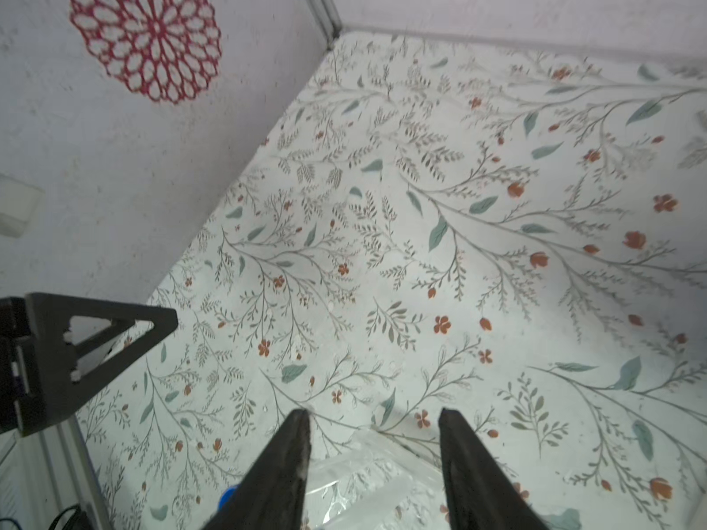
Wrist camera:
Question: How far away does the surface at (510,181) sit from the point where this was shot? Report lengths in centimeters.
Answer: 29.7

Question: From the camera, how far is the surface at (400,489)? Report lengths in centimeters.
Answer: 24.9

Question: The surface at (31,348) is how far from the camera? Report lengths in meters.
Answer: 0.167

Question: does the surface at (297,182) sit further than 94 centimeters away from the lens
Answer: no

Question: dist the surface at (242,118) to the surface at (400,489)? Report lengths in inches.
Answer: 22.2

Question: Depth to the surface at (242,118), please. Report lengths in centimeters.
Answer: 54.0

